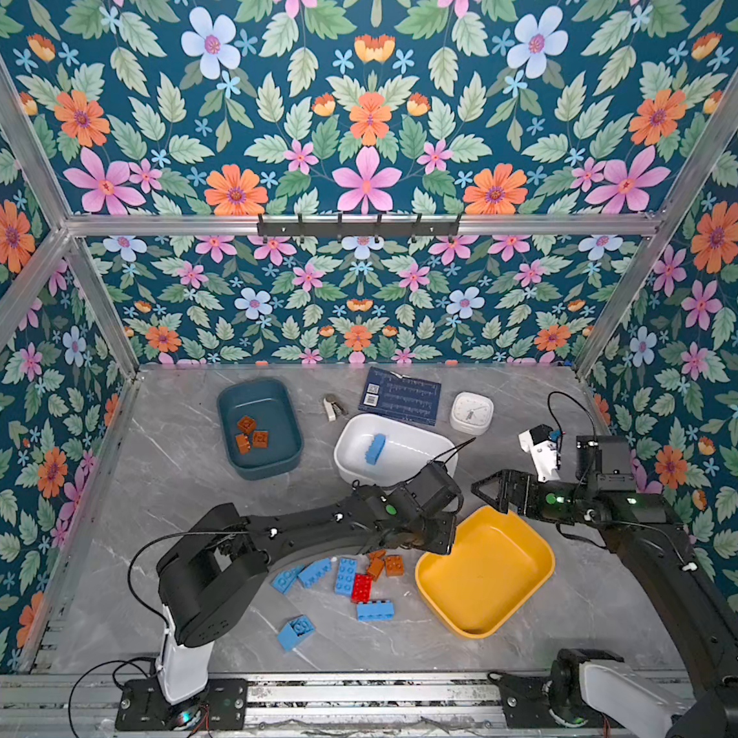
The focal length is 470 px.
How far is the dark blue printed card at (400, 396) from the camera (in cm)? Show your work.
True size ≈ 18.1 cm
Edges: (364, 387), (437, 404)
Apparent size = sqrt((437 - 364)^2 + (404 - 387)^2) = 75 px
Distance = focal length * true size / apparent size = 470 * 18.1 / 75 = 113.4 cm
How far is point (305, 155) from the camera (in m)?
0.852
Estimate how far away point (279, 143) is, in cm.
83.9
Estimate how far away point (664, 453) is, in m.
0.978
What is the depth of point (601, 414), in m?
1.180
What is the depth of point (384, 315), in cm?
114.0
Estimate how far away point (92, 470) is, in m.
1.081
